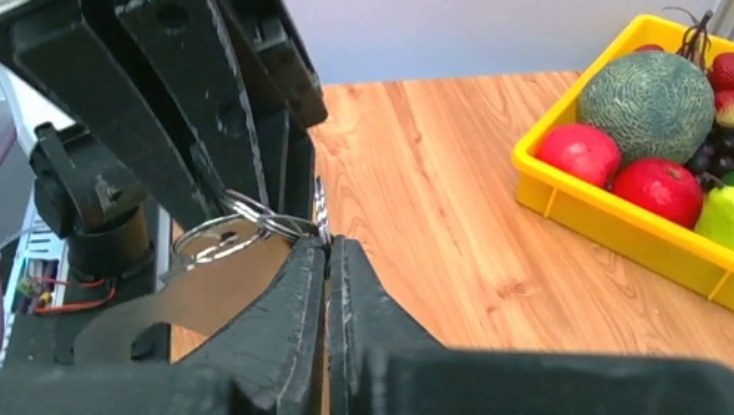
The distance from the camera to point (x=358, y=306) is 10.1 centimeters.
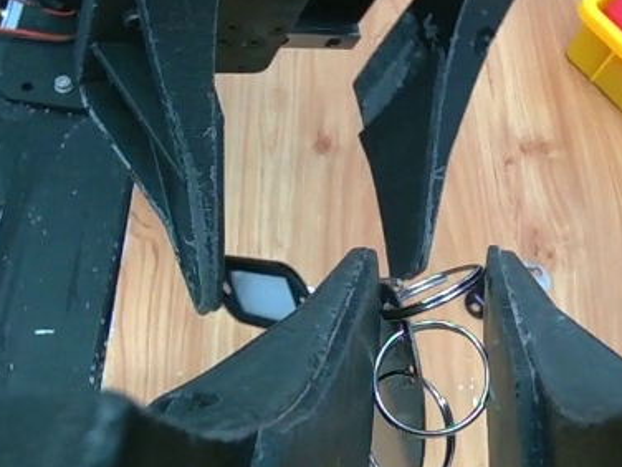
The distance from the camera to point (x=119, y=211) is 43.9 centimeters.
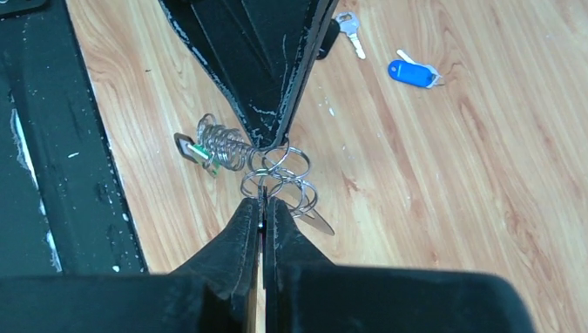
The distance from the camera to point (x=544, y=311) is 40.6 centimeters.
